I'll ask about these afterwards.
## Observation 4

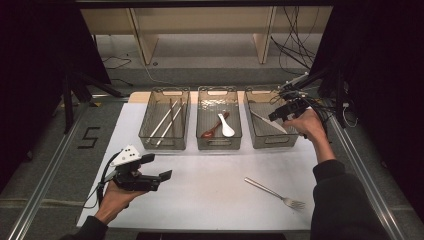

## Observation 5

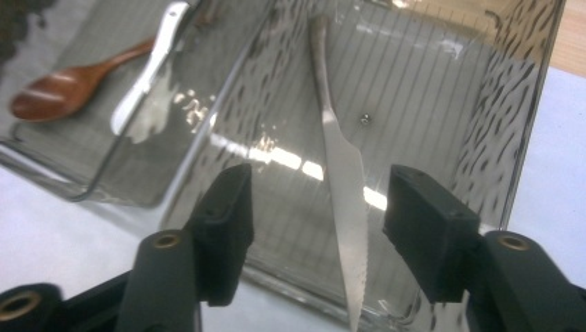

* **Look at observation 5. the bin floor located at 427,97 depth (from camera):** 23.4 cm.
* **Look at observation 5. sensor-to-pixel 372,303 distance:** 20.6 cm.
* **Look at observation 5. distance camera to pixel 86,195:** 15.7 cm.
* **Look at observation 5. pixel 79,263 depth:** 22.7 cm.
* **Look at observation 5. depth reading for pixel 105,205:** 23.5 cm.
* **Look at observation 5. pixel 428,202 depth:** 7.6 cm.
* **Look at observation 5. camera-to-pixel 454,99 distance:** 23.3 cm.
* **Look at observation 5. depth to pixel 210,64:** 21.5 cm.
